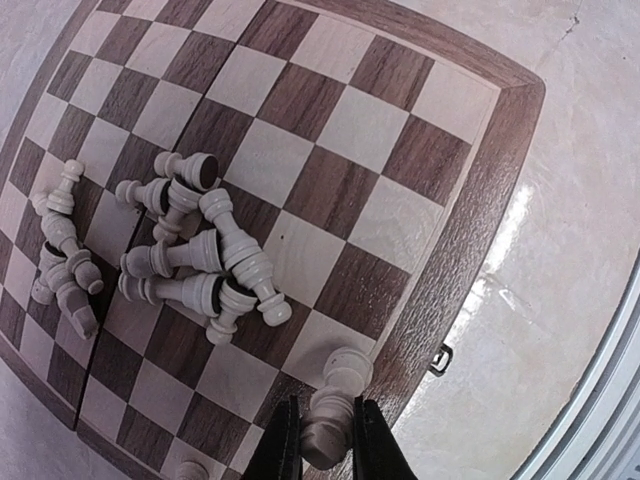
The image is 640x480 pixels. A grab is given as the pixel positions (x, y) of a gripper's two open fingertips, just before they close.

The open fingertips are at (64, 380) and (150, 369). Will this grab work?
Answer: No

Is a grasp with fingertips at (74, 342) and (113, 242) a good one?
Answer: Yes

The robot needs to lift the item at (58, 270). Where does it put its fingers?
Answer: [[33, 275], [100, 236]]

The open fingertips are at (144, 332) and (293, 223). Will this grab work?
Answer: Yes

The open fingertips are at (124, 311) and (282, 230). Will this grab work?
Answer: Yes

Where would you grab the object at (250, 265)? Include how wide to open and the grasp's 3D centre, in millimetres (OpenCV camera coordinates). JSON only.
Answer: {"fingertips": [[118, 308], [265, 192]], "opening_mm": 89, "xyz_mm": [-58, 6, 142]}

